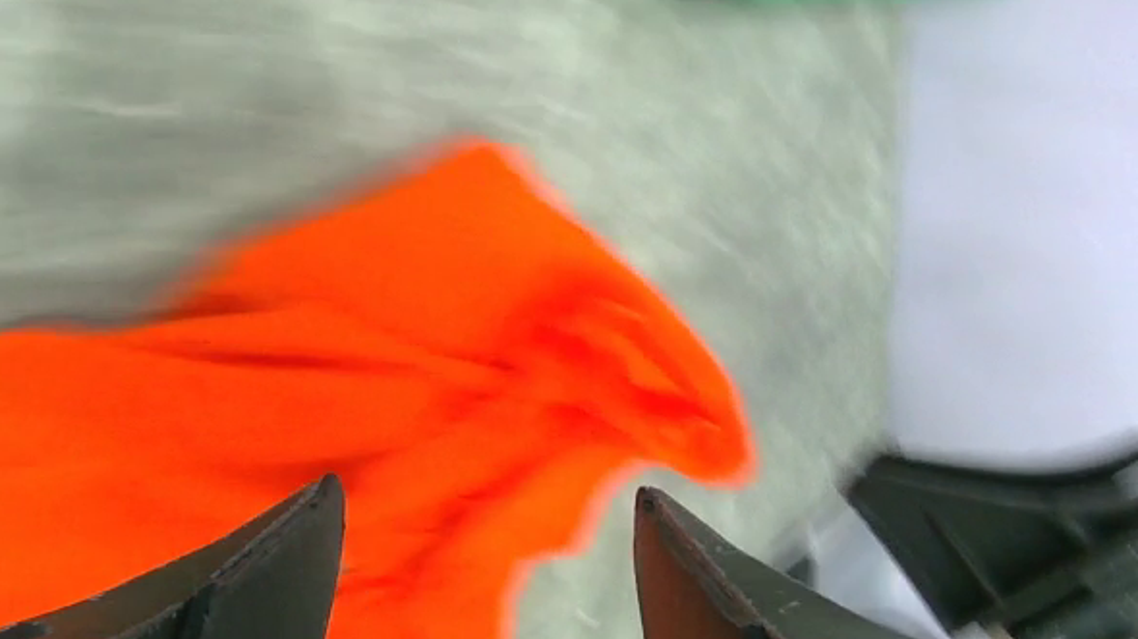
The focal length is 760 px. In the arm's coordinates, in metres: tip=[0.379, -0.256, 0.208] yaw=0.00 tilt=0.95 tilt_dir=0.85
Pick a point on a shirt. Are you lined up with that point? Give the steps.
Shirt: at (346, 406)
Going straight down, the gripper lands at: (182, 377)
Error right in the picture ≈ 0.064 m
Error up in the picture ≈ -0.019 m
Picture right, in the arm's axes = (cos(yaw), sin(yaw)) = (cos(0.00), sin(0.00)) = (1.000, 0.000)
Picture up, in the arm's axes = (-sin(yaw), cos(yaw)) = (0.000, 1.000)
Move = error right × picture right + error up × picture up = 0.064 × (1.000, 0.000) + (-0.019) × (0.000, 1.000) = (0.064, -0.019) m
Target = tip + move = (0.379, -0.256) + (0.064, -0.019) = (0.443, -0.275) m
Distance to move = √(0.064² + (-0.019)²) = 0.067 m
Lined up (within 0.02 m)? 0.067 ≥ 0.02, so no
